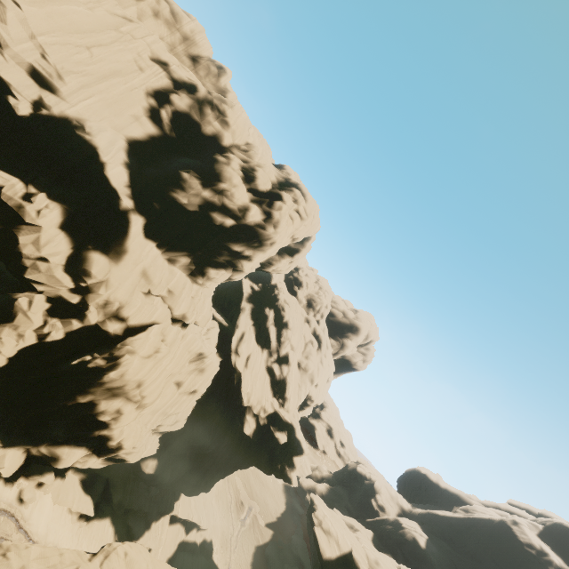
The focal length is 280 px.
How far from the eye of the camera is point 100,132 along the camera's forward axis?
870 inches

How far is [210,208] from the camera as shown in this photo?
26.3 m

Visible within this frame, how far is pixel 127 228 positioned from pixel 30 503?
2394 cm

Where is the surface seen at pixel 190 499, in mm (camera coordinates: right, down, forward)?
(-14043, 32145, 42594)

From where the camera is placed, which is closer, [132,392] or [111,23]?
[132,392]

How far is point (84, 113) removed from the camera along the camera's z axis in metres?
22.7

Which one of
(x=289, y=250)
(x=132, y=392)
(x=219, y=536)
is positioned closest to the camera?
(x=132, y=392)

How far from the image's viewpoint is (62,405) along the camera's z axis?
21.8 meters

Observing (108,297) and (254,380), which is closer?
(108,297)

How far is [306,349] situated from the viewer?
167 feet

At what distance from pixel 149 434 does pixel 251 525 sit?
129 feet

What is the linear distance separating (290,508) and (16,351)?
229 feet

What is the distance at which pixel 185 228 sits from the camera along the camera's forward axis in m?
26.3

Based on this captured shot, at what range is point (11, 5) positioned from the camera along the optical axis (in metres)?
18.6

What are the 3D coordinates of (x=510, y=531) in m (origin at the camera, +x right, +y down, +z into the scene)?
(45.63, 49.75, 57.38)

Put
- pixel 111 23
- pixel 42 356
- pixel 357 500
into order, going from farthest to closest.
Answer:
pixel 357 500 > pixel 111 23 > pixel 42 356

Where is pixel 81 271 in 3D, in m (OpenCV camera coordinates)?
(-14.73, -0.93, 20.62)

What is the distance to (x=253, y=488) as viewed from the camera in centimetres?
6278

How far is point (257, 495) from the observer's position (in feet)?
203

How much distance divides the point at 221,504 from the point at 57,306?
172 ft

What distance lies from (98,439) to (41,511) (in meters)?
8.10

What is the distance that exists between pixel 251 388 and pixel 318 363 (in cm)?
1588

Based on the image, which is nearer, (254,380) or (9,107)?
(9,107)
